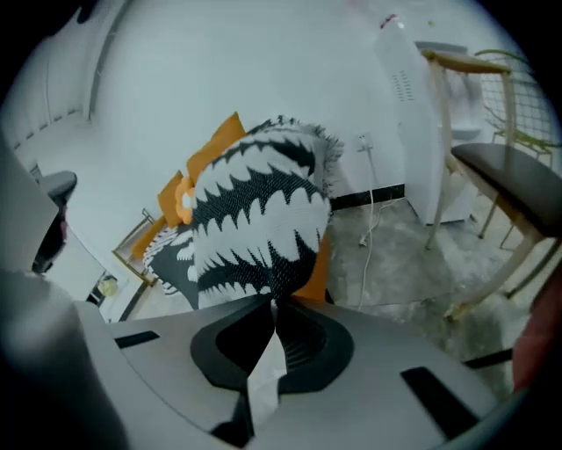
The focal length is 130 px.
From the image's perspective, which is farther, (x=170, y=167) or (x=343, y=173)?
(x=170, y=167)

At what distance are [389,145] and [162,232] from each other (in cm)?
197.7

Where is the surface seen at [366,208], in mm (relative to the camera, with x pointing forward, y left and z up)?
(831, -629, 131)

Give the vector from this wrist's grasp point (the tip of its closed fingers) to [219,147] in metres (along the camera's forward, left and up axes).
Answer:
(0.420, 0.258, 0.420)

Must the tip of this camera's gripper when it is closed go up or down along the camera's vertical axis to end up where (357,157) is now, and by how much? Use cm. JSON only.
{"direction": "up", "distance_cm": 42.3}

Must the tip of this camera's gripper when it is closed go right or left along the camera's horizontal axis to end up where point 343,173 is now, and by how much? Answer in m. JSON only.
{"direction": "right", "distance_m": 0.383}

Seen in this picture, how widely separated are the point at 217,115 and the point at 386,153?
3.152 feet

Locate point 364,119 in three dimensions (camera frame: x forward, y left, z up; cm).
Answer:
(45.5, -41.1, 51.0)

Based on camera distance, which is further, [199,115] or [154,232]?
[154,232]

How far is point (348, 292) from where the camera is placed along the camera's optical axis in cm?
59.4

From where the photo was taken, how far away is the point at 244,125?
615 mm

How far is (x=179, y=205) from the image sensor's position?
81.3 cm

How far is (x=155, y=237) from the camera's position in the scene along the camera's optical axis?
1.099 metres

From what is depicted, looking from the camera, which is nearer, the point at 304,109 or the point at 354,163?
the point at 304,109

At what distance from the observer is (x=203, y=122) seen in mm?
633

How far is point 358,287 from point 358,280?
0.037 meters

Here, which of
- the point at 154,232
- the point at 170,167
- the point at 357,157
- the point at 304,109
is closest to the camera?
the point at 304,109

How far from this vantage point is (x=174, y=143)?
0.761m

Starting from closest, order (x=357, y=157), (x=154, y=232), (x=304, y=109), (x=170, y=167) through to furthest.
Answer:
(x=304, y=109), (x=357, y=157), (x=170, y=167), (x=154, y=232)

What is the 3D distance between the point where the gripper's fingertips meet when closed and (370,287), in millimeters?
696

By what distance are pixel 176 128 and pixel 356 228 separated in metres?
1.437

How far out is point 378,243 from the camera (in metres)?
0.664

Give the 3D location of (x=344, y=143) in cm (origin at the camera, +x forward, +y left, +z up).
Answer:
(56.9, -34.2, 42.6)

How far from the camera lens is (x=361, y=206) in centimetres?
85.8

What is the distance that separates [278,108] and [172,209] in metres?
1.083

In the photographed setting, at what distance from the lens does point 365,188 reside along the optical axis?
69.6cm

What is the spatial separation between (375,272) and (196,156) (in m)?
1.160
